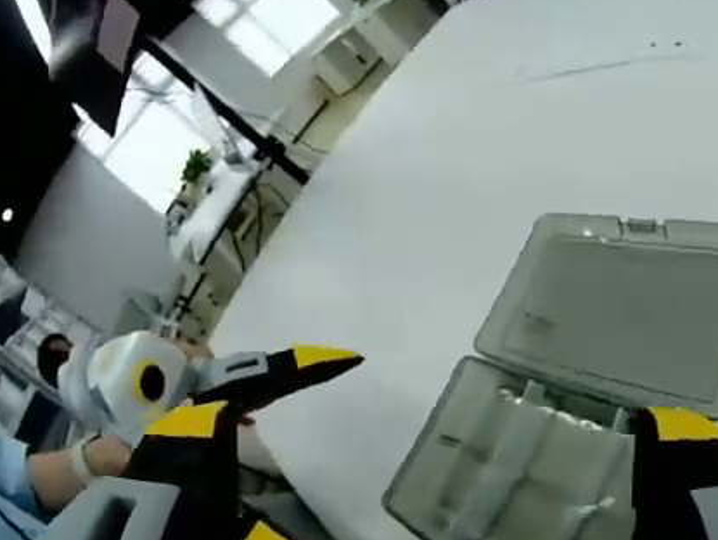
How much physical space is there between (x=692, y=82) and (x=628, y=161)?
0.425 feet

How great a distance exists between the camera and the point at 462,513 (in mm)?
199

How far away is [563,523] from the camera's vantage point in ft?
0.489

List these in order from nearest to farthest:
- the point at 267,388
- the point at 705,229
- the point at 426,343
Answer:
1. the point at 705,229
2. the point at 267,388
3. the point at 426,343

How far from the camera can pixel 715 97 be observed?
0.589ft

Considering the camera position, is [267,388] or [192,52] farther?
[192,52]

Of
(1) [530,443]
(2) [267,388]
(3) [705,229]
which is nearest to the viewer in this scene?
(3) [705,229]

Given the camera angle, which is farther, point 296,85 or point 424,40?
point 296,85

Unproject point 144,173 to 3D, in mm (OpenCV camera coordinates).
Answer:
(-2699, -1090, 3848)

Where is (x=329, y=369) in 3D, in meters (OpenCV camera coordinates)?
(-0.022, 0.070, 0.252)

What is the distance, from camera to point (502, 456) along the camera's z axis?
20.2cm

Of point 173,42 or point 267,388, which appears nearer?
point 267,388

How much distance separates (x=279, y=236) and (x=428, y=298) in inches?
18.59

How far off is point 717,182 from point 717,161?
0.073ft

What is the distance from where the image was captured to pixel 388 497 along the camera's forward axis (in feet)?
0.649

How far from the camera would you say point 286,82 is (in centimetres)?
426.8

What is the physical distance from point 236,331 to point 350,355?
451 mm

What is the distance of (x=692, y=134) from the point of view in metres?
0.191

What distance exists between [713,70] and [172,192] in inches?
186.37

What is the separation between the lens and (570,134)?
11.92 inches

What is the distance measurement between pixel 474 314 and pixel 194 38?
16.635 ft

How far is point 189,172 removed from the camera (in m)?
2.966

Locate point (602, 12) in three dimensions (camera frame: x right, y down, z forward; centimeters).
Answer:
(34.8, -39.7, 36.1)
